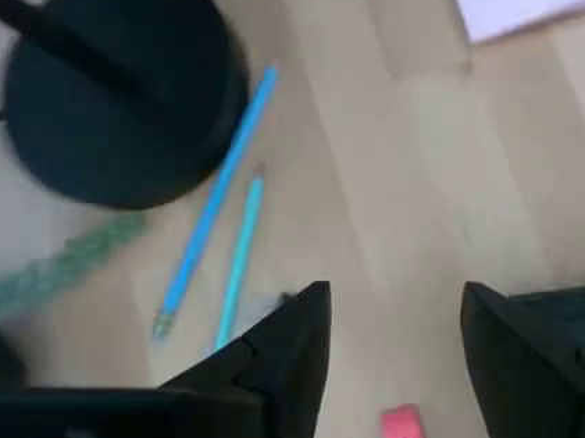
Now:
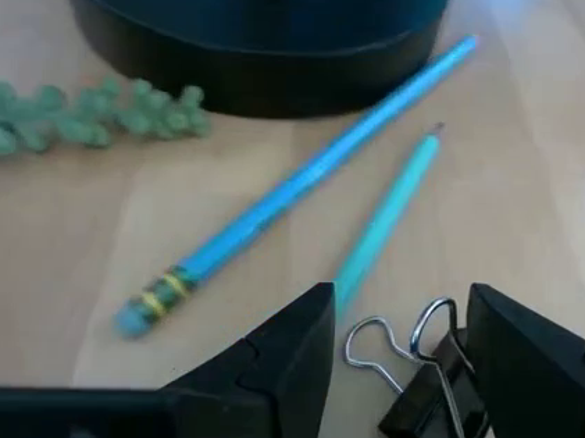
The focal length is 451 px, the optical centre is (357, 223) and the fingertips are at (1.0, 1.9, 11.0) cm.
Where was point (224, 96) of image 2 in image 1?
[143, 204]
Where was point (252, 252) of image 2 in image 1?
[190, 289]
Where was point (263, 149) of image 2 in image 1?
[174, 224]
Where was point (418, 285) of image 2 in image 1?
[272, 285]
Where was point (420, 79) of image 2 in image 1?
[245, 127]
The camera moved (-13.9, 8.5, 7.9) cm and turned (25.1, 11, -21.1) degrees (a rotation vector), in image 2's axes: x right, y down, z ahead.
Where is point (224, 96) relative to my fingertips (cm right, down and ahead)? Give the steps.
In image 1: (143, 204)
Lens distortion: small
Without the rotation = (143, 204) rotated by (-25.1, -11, 21.1) degrees = (0, 306)
Shift in x = 0 − 224 = -224 px
Pixels from centre = 0 − 357 = -357 px
Depth = (focal length × move right − pixels from centre × move ahead) ÷ shift = (451 × (-13.9) − (-357) × 7.9) ÷ (-224) = (-6268.9 − (-2820.3)) ÷ (-224) = -3448.6 ÷ (-224) = 15.4 cm
Right of the camera = (x − centre x) × depth ÷ focal length = (224 − 357) × 15.4 ÷ 451 = -4.5 cm
Down from the camera = (y − centre y) × depth ÷ focal length = (96 − 223) × 15.4 ÷ 451 = -4.3 cm
Offset = (right, down, depth) − fingertips = (-4.5, -4.3, 15.4) − (1.0, 1.9, 11.0) = (-5.5, -6.2, 4.4) cm
Between the fingers? no
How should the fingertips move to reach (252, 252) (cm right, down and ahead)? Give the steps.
In image 1: (190, 289)
Lens distortion: small
Without the rotation = (190, 289) rotated by (-25.1, -11, 21.1) degrees = (-12, 428)
Shift in x = -12 − 252 = -264 px
Pixels from centre = -12 − 357 = -369 px
Depth = (focal length × move right − pixels from centre × move ahead) ÷ shift = (451 × (-13.9) − (-369) × 7.9) ÷ (-264) = (-6268.9 − (-2915.1)) ÷ (-264) = -3353.8 ÷ (-264) = 12.7 cm
Right of the camera = (x − centre x) × depth ÷ focal length = (252 − 357) × 12.7 ÷ 451 = -3.0 cm
Down from the camera = (y − centre y) × depth ÷ focal length = (252 − 223) × 12.7 ÷ 451 = 0.8 cm
Offset = (right, down, depth) − fingertips = (-3.0, 0.8, 12.7) − (1.0, 1.9, 11.0) = (-4.0, -1.1, 1.7) cm
Between the fingers? no
